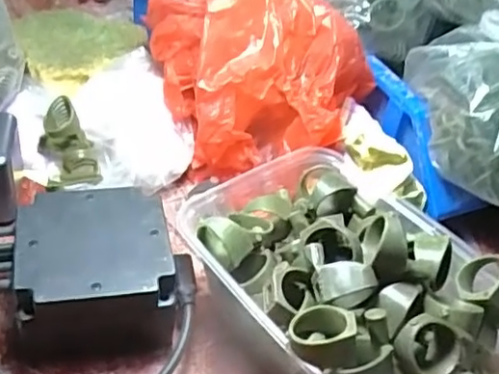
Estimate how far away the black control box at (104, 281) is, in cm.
32.7
